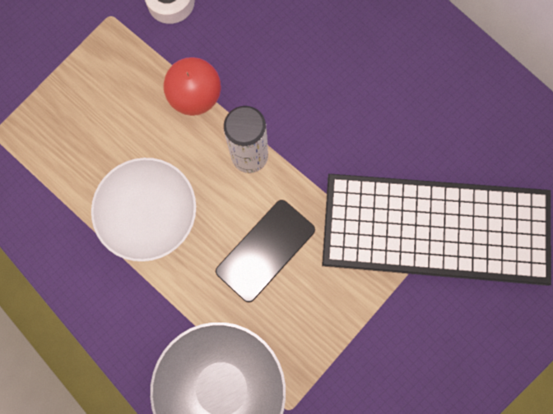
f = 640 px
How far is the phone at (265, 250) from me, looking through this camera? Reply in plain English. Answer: It's roughly 34.6 inches from the lens.
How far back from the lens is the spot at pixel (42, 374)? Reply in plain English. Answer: Approximately 56.2 inches.
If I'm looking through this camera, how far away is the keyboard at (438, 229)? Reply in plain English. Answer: 34.4 inches, roughly.
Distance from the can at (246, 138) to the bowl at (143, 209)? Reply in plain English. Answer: It comes to 8.3 inches.
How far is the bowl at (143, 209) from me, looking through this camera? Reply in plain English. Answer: The bowl at (143, 209) sits about 35.3 inches away.
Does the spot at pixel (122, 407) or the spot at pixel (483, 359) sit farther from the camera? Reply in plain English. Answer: The spot at pixel (122, 407), it's more distant.
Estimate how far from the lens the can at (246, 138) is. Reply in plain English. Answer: Depth: 30.7 inches.
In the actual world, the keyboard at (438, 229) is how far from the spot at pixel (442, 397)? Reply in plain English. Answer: I get 8.7 inches.
